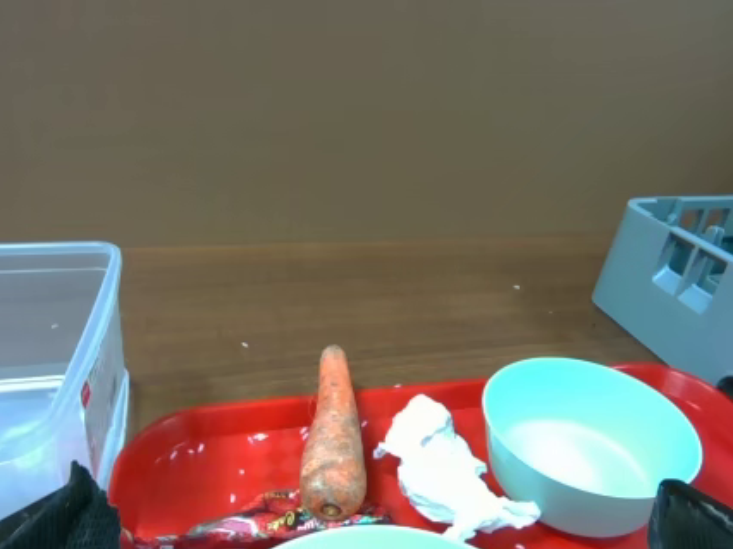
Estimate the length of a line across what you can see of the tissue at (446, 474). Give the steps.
Physical size ≈ 8.5 cm
Endpoints: (394, 418), (497, 529)
Size in pixels = √((497 - 394)² + (529 - 418)²) = 151 px
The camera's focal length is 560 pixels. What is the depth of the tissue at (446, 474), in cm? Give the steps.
Distance from the camera = focal length × physical size / size in pixels = 560 × 8.5 / 151 = 31.5 cm
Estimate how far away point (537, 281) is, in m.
0.580
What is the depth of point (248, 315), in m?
0.476
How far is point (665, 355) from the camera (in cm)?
46.7
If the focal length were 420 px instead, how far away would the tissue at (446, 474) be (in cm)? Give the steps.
Distance from the camera = focal length × physical size / size in pixels = 420 × 8.5 / 151 = 23.6 cm
